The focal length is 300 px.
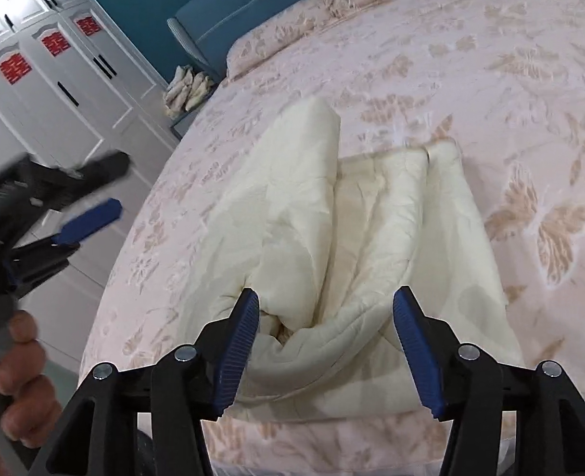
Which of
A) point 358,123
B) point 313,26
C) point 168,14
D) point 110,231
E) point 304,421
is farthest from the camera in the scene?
point 168,14

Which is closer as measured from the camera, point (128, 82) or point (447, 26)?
point (447, 26)

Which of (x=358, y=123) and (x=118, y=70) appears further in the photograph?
(x=118, y=70)

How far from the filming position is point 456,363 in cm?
6.6

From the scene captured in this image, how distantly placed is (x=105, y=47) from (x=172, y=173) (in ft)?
5.193

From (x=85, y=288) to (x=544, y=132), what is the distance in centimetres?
163.1

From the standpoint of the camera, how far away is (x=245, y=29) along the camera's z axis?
1.486 metres

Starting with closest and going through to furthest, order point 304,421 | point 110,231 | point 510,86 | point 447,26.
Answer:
point 304,421 → point 510,86 → point 447,26 → point 110,231

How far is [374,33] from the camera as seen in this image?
0.735 m

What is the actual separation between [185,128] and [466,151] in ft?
6.725

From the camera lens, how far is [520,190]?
0.224m

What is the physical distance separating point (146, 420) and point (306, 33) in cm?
155.2

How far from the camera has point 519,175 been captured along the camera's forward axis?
0.232m

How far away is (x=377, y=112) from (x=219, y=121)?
0.748 m

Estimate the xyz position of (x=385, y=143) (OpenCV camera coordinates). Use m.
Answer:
(0.129, -0.133, 0.393)

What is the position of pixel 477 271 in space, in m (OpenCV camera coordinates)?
(0.126, 0.025, 0.177)

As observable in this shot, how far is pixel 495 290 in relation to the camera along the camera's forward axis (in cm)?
16.3

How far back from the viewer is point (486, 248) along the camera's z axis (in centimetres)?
18.0

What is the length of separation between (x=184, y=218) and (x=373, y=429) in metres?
0.588

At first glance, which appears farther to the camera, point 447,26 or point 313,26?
point 313,26

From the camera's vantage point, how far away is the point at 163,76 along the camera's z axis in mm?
1981

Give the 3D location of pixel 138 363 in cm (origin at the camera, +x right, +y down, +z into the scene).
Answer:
(-27.1, 21.7, 43.6)

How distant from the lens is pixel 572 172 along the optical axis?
189mm
